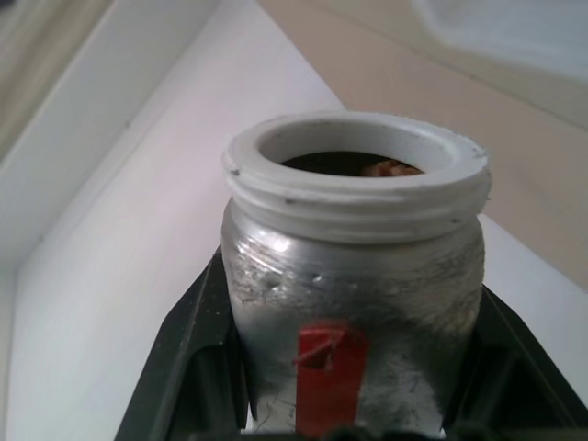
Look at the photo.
**Question:** distance camera the spot at 441,345
**Answer:** 5.9 centimeters

**Question:** Can you tell me whether the spot at 378,121 or the spot at 63,50 is closer to the camera?
**Answer:** The spot at 378,121

**Question:** Estimate the camera's range to the spot at 349,285.
**Answer:** 5.3 centimeters

**Question:** How far is the spot at 439,347 from me, looking through this camera?
**Answer:** 5.9 centimeters

**Question:** Compute the depth of the spot at 237,369 in camera coordinates.
**Answer:** 6.4 centimeters

**Question:** How far do you reckon the spot at 439,347 is from the spot at 349,285?
**Answer:** 2.0 centimeters

**Question:** The spot at 282,149 is how far from the camera?
**Answer:** 6.6 centimeters

